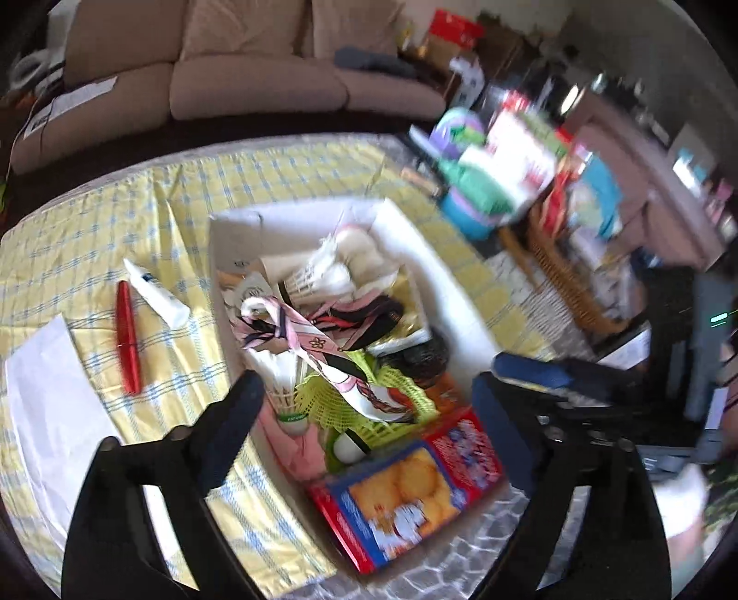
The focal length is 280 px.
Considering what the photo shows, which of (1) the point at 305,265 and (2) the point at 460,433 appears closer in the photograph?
(2) the point at 460,433

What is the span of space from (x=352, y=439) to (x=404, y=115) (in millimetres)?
1288

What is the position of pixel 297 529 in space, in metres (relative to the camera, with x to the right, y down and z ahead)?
(-0.054, 0.178, 0.161)

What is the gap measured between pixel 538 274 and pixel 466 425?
38.9 cm

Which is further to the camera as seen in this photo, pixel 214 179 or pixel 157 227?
pixel 214 179

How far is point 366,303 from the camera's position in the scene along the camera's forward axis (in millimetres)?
229

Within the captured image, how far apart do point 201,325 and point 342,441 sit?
15.8cm

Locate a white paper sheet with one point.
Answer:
(50, 401)

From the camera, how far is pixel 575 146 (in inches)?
19.09

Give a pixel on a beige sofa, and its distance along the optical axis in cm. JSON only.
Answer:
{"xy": [258, 78], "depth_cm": 67.2}

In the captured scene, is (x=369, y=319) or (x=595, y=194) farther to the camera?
(x=595, y=194)

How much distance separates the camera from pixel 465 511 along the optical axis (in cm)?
14.6

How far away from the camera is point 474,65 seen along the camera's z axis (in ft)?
4.700

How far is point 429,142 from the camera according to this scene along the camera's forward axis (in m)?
0.577

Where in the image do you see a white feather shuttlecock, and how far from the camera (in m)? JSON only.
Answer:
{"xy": [286, 387], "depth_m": 0.179}

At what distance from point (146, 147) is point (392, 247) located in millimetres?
828

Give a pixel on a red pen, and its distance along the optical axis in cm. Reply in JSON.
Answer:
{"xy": [127, 337], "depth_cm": 18.6}

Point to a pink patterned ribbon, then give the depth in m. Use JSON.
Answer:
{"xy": [313, 341], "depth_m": 0.163}

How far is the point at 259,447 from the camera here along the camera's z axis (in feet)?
0.473

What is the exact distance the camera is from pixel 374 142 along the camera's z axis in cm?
54.4

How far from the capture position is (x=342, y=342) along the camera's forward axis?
0.673 ft

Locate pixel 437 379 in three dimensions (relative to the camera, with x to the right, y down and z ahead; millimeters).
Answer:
(66, 75, 250)

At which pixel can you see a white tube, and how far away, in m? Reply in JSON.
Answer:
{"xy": [157, 295], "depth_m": 0.207}
